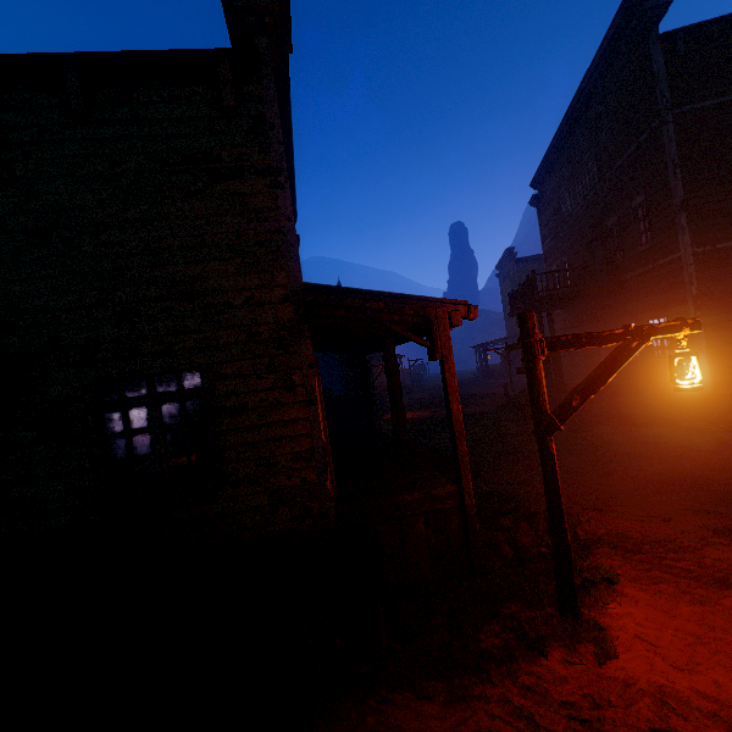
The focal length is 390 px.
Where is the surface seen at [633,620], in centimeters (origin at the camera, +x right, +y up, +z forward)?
(283, -269, 422)

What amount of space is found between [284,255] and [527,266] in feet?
126

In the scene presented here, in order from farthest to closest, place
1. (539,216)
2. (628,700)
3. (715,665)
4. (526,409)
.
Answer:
1. (539,216)
2. (526,409)
3. (715,665)
4. (628,700)

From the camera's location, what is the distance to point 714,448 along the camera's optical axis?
9.38m

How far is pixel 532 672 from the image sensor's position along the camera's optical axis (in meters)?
3.69

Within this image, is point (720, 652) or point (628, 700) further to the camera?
point (720, 652)

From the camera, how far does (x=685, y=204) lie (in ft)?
37.0

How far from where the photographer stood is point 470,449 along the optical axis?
12386 millimetres

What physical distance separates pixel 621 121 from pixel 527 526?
588 inches

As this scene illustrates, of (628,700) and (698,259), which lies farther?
(698,259)

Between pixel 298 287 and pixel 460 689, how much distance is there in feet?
15.0

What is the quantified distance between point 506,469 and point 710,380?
668 cm

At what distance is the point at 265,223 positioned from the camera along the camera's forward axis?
5.02 metres

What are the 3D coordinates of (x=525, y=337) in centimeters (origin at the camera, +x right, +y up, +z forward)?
(169, 31, 420)

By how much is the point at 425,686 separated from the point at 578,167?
2050 cm

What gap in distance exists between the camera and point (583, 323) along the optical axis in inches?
783

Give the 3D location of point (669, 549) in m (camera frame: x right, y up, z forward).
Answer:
(4.15, -2.51, 5.46)

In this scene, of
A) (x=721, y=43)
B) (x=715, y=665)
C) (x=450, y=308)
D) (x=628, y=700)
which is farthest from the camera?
(x=721, y=43)

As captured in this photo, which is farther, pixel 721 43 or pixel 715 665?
pixel 721 43

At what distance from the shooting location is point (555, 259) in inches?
897

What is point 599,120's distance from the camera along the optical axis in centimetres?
1516

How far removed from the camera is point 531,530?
5.84 meters

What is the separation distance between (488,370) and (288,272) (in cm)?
3688
